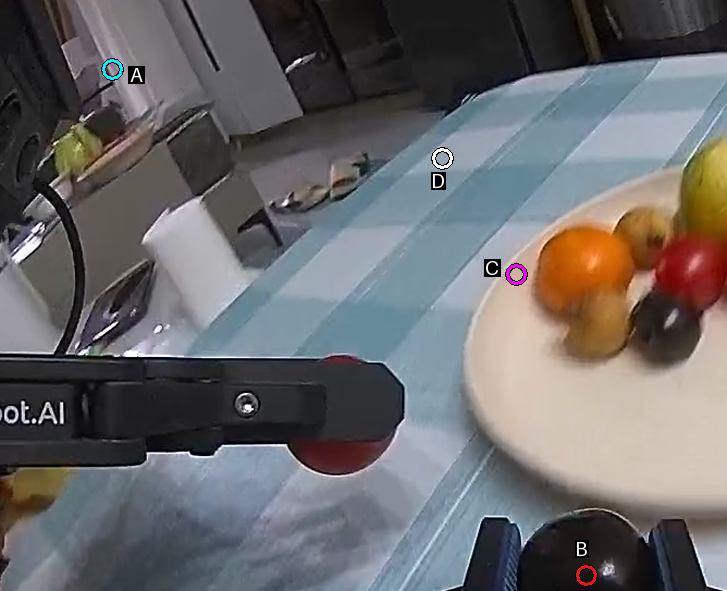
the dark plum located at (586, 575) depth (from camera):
4.1 in
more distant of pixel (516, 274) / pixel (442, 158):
pixel (442, 158)
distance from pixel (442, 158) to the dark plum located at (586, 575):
16.3 in
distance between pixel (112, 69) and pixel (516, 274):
142.4 in
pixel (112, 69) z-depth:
131.7 in
